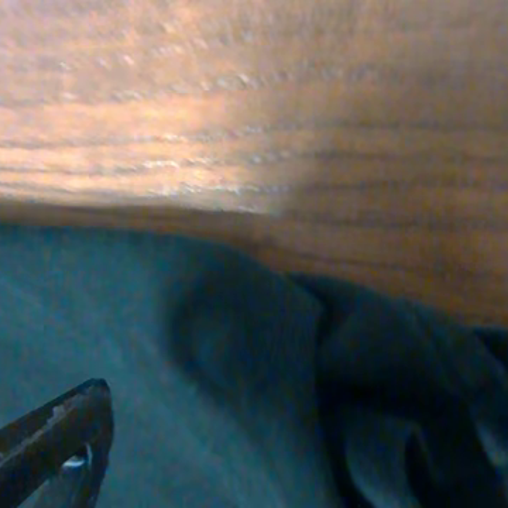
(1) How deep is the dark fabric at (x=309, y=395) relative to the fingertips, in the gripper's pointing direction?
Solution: 6 mm
